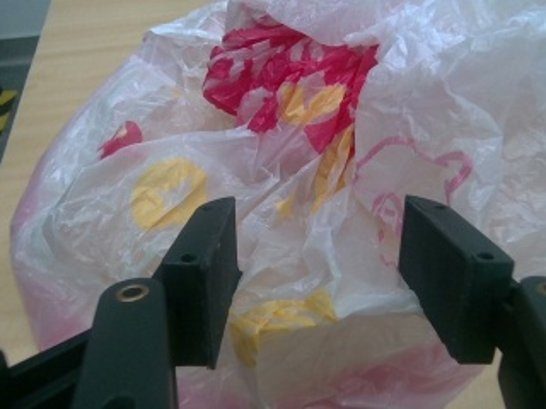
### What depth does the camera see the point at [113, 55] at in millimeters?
Approximately 260 mm

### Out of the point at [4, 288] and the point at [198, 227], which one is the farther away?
The point at [4, 288]

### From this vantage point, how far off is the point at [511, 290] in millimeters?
Approximately 66 mm

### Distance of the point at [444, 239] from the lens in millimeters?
Approximately 75 mm

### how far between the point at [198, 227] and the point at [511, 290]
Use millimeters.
Approximately 63 mm

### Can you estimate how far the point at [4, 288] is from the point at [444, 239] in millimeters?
Approximately 165 mm

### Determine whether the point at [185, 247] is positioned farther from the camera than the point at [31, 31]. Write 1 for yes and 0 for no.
0

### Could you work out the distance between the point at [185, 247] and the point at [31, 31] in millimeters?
Approximately 1517 mm

